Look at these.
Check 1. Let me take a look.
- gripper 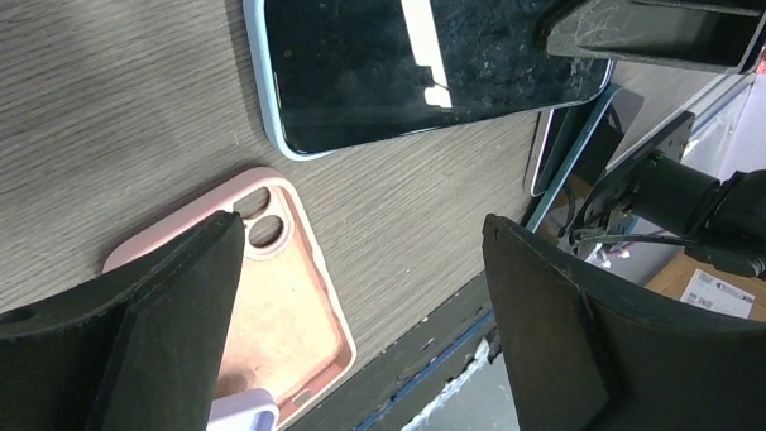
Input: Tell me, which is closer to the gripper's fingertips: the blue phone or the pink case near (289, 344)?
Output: The blue phone
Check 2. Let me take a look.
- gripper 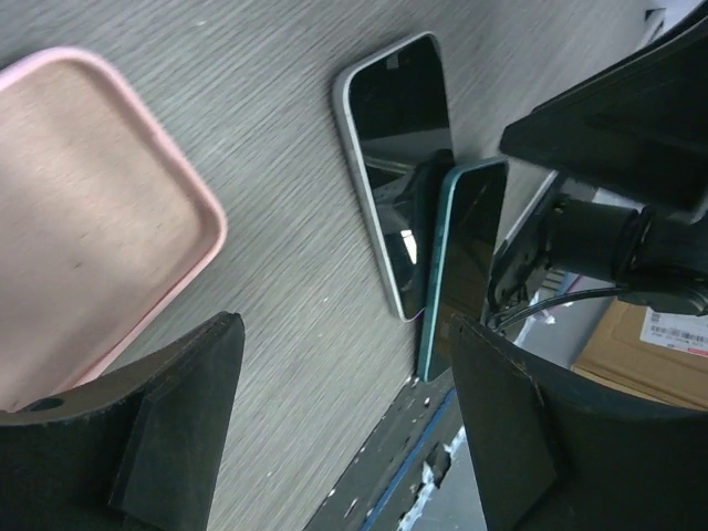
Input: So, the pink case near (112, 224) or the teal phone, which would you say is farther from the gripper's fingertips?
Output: The teal phone
